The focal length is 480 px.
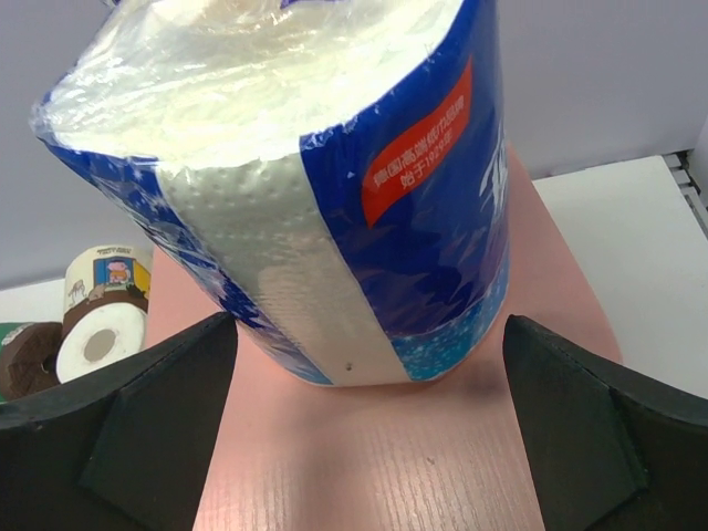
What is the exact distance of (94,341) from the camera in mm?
556

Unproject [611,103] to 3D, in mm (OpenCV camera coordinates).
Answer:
(303, -191, 547)

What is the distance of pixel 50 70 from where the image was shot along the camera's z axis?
50.0 centimetres

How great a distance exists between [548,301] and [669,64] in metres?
0.494

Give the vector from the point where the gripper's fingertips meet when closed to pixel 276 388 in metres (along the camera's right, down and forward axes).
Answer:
(-0.033, 0.028, 0.032)

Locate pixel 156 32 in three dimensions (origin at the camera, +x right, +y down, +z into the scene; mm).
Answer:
(-43, -51, 106)

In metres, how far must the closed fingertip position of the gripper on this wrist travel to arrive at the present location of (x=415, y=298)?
0.040

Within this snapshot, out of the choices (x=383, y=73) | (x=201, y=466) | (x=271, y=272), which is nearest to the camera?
(x=383, y=73)

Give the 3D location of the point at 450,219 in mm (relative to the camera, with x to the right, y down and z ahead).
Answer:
(20, -10, 99)

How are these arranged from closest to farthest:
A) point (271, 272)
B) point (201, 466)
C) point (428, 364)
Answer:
point (271, 272)
point (201, 466)
point (428, 364)

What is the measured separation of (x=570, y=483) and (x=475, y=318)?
5.3 cm

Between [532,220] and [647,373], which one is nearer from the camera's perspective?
[532,220]

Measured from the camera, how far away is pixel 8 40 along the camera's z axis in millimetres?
472

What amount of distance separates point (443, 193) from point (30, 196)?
0.720 metres

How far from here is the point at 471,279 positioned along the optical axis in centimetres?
12.1

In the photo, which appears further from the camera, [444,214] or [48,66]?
[48,66]

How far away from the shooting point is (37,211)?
678mm

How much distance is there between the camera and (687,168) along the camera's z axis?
0.613 m

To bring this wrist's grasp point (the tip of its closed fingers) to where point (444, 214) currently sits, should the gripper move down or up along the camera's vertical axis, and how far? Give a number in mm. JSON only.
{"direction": "up", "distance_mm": 28}

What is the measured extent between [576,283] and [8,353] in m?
0.666

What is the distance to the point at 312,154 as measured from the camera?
76 mm

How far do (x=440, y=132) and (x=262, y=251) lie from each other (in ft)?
0.132

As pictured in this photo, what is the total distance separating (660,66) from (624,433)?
1.897ft

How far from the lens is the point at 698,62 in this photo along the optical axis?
50.2cm

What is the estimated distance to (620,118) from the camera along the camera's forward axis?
56.5 centimetres

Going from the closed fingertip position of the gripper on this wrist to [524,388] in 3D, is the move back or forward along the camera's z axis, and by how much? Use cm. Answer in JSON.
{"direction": "back", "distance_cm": 2.4}

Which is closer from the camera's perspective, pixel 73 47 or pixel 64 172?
pixel 73 47
